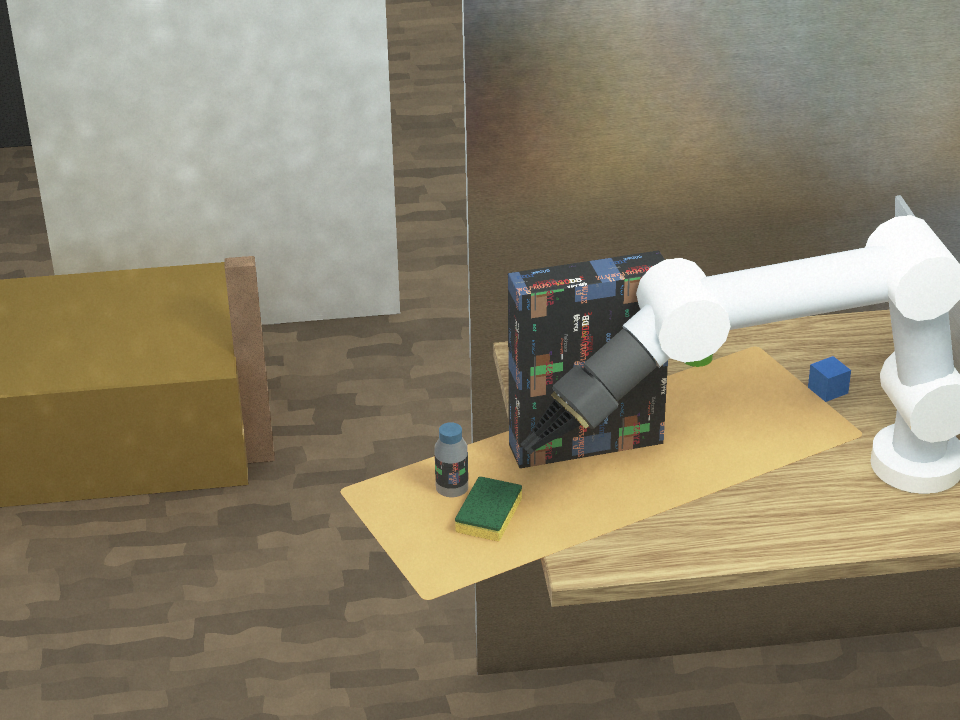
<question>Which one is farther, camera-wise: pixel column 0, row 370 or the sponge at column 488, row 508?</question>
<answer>Pixel column 0, row 370 is the more distant one.</answer>
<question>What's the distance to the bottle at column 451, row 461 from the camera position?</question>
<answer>That's 2.37 m.</answer>
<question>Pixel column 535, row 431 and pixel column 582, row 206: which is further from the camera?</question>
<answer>Pixel column 582, row 206 sits farther back.</answer>
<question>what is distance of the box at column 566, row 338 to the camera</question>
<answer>Approximately 2.35 m.</answer>
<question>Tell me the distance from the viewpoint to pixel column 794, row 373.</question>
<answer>Somewhere near 2.63 m.</answer>
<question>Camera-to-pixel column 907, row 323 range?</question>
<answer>Around 2.27 m.</answer>
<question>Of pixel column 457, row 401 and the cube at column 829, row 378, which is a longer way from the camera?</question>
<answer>Pixel column 457, row 401 is the more distant one.</answer>
